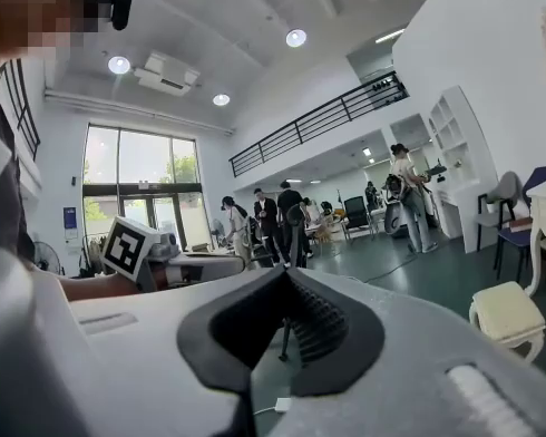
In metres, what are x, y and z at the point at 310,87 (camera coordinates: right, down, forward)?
(0.948, -3.413, 3.543)

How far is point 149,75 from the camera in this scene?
2.64m

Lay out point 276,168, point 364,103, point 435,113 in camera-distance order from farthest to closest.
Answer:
point 276,168 → point 364,103 → point 435,113

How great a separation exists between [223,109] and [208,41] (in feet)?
8.73

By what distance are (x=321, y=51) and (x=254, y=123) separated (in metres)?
2.94

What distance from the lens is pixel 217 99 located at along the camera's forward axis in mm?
4060

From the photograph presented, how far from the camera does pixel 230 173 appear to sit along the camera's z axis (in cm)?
578.2

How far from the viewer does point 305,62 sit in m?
3.39

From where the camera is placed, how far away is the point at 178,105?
13.118ft

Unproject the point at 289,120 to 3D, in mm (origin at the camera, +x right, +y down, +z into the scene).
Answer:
(419, -2669, 4135)

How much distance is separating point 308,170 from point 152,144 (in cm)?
469.0

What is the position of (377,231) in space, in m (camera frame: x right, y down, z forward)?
(2.447, 0.377, 3.629)

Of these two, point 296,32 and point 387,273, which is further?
point 296,32

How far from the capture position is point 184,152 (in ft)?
15.78

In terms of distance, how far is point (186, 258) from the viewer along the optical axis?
0.22m

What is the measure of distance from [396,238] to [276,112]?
4427mm

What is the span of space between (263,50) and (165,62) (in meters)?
2.49

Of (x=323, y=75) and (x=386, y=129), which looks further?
(x=323, y=75)

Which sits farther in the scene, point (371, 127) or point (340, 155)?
point (340, 155)

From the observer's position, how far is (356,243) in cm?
335.7

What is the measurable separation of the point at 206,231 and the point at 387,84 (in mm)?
6310

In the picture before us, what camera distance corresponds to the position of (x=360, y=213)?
10.960 feet

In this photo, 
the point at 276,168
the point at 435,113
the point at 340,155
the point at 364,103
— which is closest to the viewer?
the point at 435,113
